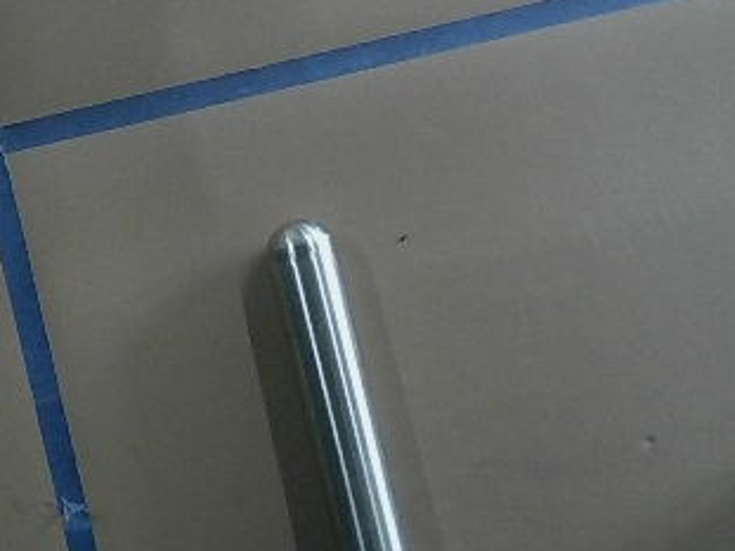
The distance of the surface at 216,145 from the surface at 457,429 is about 13 centimetres.
The scene depth at the surface at 53,443 is 38 centimetres.
The distance between the camera and the surface at 22,218 comes out to 38 centimetres.
The segment joining the surface at 10,294 and the surface at 53,443 has a length of 5 centimetres.
The surface at 216,145 is at a depth of 39 centimetres.
The z-distance from the camera to the surface at 629,334 is 41 centimetres.
